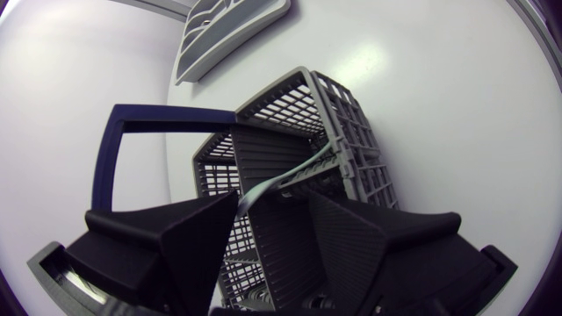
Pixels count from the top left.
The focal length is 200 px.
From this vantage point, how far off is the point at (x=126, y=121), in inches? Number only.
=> 3.4
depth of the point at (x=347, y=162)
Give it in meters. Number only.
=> 0.088
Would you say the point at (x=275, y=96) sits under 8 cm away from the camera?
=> Nope
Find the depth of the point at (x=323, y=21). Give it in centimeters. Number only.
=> 23.5
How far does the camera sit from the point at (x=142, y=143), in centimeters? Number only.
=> 58.7
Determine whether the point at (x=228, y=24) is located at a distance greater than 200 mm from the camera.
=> Yep
